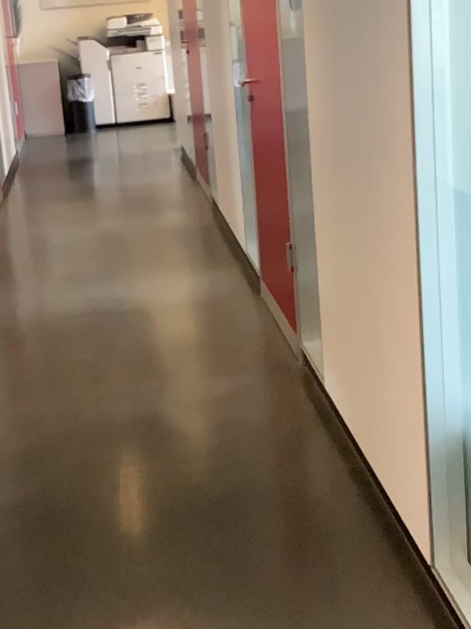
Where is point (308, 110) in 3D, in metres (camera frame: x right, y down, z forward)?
(0.24, -0.65, 3.66)

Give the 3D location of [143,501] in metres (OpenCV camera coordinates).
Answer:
(-0.28, 0.57, 3.53)

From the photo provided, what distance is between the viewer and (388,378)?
3191 millimetres

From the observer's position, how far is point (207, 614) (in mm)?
2926

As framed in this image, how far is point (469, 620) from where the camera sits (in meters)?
2.59

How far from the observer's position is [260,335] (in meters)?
5.02

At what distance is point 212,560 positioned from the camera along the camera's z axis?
3.18 m

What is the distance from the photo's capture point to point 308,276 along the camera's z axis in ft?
13.4

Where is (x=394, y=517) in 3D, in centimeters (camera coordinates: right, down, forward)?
(44, 56, 329)

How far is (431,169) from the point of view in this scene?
259 cm

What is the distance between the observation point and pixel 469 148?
2.32 m

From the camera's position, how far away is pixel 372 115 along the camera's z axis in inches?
121
